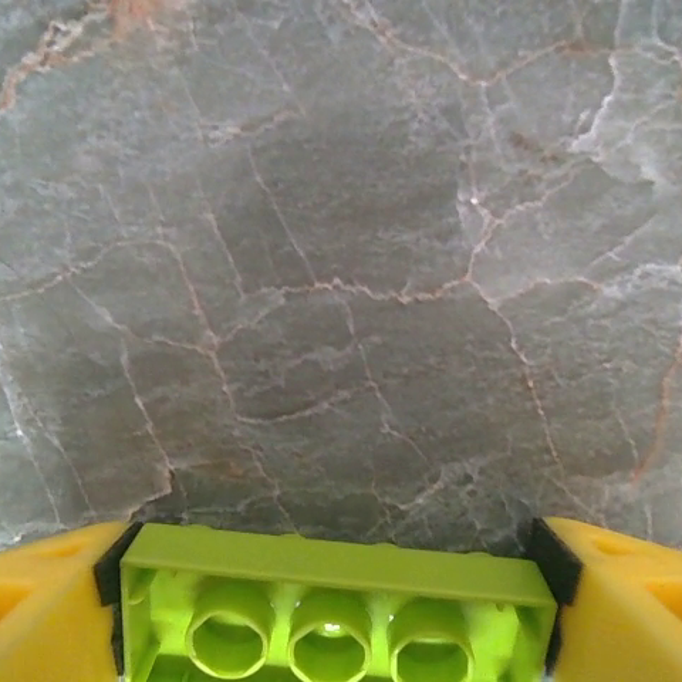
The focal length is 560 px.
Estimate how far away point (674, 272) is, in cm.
8.0
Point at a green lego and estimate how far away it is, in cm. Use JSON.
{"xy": [222, 604], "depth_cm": 8.2}
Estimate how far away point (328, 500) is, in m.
0.093
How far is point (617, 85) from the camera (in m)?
0.074
